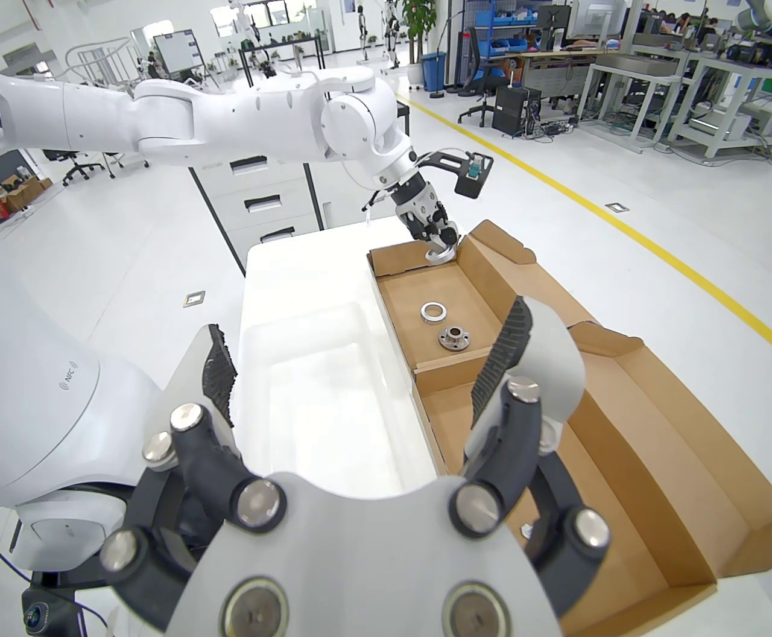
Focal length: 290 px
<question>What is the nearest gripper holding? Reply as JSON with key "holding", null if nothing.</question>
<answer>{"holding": null}</answer>
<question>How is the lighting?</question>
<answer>Bright and even</answer>
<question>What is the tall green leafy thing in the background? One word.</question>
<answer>Plant</answer>
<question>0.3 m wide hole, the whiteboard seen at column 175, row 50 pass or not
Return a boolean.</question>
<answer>False</answer>
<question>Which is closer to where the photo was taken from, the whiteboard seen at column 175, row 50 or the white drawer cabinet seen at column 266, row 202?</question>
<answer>The white drawer cabinet</answer>
